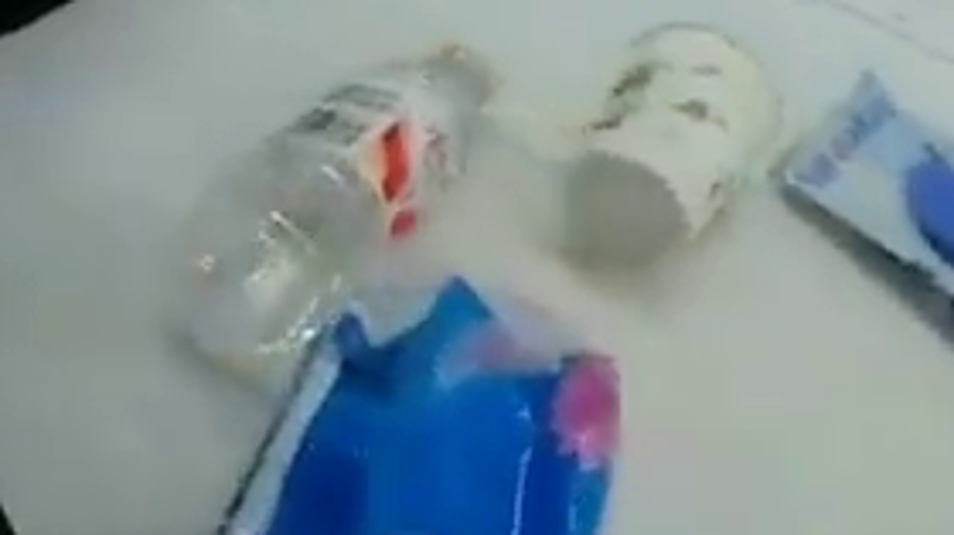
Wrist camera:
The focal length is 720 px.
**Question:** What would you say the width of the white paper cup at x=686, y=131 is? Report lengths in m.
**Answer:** 0.057 metres.

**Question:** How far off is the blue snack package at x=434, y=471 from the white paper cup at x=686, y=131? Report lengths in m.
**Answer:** 0.146 metres.

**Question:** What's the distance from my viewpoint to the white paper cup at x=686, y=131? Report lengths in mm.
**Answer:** 246 millimetres.

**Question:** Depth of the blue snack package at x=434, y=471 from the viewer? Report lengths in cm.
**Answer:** 18.9 centimetres.

